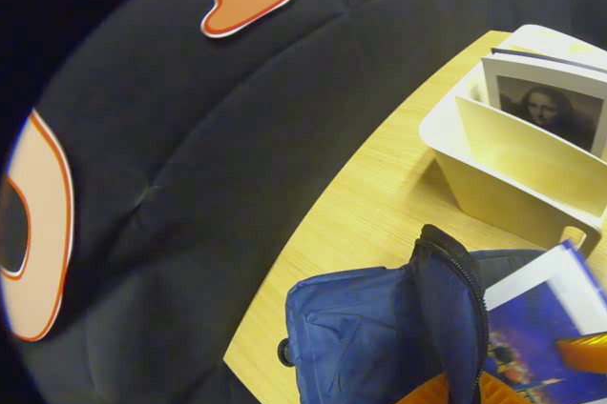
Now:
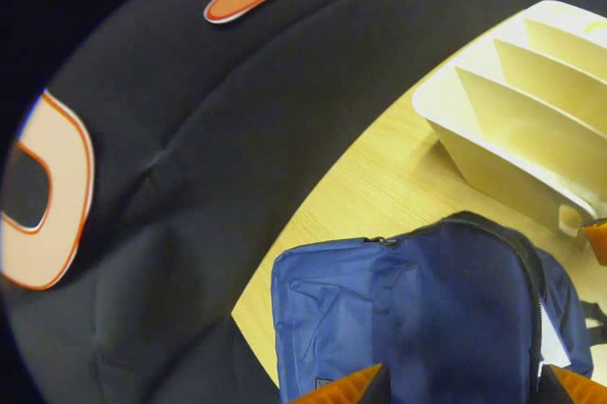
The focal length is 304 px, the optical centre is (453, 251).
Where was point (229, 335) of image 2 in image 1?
[225, 382]
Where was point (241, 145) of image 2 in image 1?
[231, 179]
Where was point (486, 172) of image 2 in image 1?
[490, 200]
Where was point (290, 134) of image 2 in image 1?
[279, 167]
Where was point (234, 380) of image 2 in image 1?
out of view
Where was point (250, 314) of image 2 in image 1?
[245, 359]
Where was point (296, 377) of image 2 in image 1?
out of view
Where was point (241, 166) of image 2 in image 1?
[231, 202]
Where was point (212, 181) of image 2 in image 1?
[201, 219]
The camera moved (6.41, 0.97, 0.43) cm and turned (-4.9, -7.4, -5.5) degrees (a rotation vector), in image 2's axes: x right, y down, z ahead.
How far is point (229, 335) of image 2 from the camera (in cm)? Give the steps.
Match in image 1: (225, 382)
Lens distortion: too large to triangulate
Depth ≈ 53.9 cm
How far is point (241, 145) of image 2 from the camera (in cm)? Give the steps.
Match in image 1: (231, 179)
Lens distortion: too large to triangulate
Depth ≈ 34.0 cm
